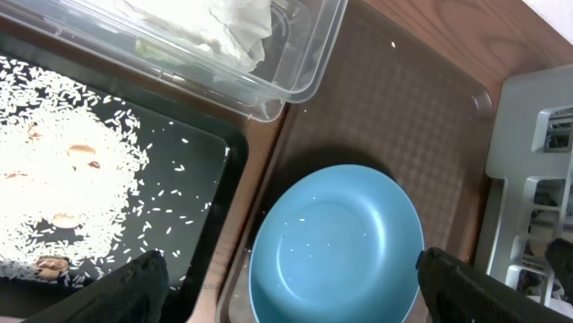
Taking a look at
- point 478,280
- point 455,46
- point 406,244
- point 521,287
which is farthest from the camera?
point 455,46

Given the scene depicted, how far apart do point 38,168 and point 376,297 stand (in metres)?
0.352

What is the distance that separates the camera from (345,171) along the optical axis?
12.08 inches

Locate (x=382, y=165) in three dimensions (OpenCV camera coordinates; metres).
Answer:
(0.121, 0.005, 0.369)

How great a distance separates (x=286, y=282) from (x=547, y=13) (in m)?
0.607

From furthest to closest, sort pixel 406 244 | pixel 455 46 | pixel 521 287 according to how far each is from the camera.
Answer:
pixel 455 46 > pixel 521 287 > pixel 406 244

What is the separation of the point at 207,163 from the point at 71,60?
0.140 metres

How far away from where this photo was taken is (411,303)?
1.038ft

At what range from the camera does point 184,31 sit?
0.799ft

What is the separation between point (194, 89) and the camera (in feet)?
0.927

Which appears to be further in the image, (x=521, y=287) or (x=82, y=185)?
(x=521, y=287)

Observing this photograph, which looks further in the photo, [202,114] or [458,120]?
[458,120]

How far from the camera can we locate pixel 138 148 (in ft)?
0.877

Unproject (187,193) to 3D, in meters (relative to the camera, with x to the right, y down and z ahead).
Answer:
(-0.094, 0.031, 0.283)

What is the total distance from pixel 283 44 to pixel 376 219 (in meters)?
0.224

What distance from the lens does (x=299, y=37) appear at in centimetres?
31.3

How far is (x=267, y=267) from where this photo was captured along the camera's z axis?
303 mm

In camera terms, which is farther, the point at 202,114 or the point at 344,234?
the point at 344,234

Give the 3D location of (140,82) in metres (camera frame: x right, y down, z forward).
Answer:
(-0.131, -0.070, 0.265)

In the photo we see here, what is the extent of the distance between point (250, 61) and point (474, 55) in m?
0.355

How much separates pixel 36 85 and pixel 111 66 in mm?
57

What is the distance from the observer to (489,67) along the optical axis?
0.448 metres

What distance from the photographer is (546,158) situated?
1.224 feet
